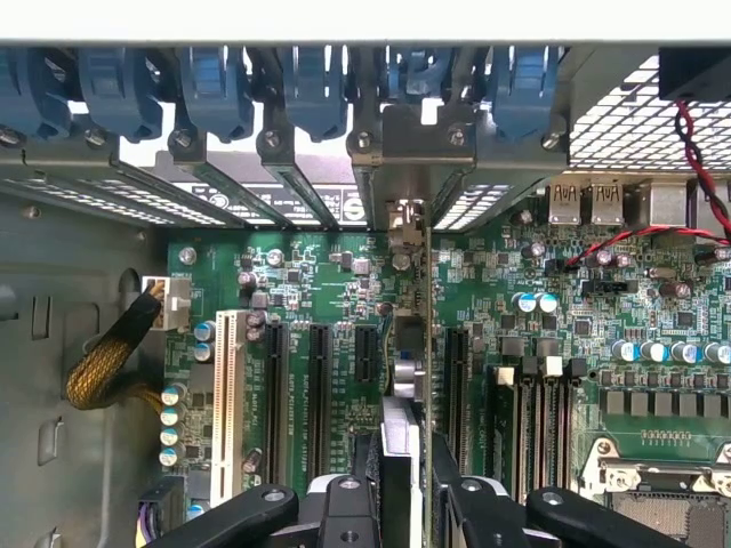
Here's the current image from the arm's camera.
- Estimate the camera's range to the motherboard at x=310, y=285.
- Approximately 21.0 cm.
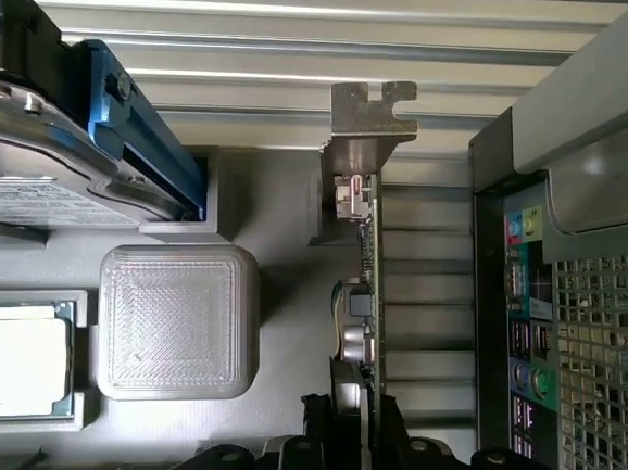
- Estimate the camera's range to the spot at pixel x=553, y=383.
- Approximately 17.1 cm.
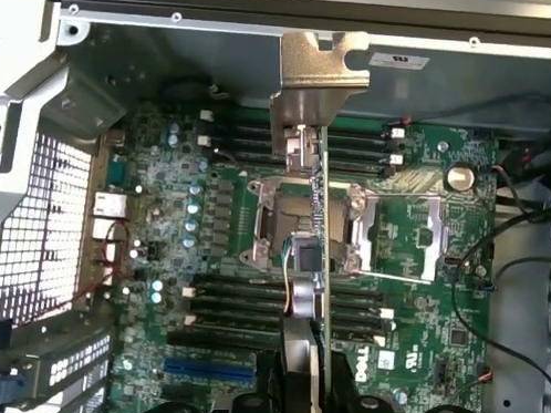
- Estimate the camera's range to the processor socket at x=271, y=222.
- Approximately 34.1 cm.
